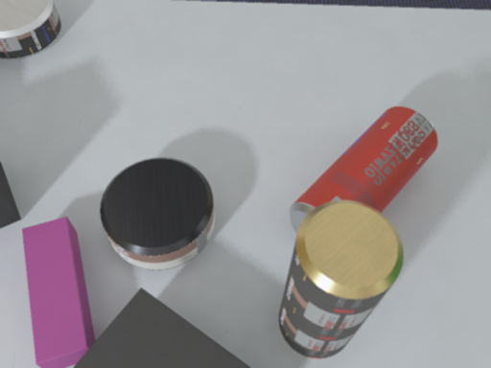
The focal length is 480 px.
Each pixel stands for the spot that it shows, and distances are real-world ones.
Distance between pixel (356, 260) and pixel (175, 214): 16.3 cm
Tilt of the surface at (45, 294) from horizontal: 0 degrees
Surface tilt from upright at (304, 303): 0 degrees
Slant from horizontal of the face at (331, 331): 90 degrees
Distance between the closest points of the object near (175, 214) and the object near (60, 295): 2.4 cm
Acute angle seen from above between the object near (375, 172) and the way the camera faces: 41 degrees
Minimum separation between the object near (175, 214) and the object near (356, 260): 7.3 cm
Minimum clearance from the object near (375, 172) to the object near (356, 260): 1.9 cm
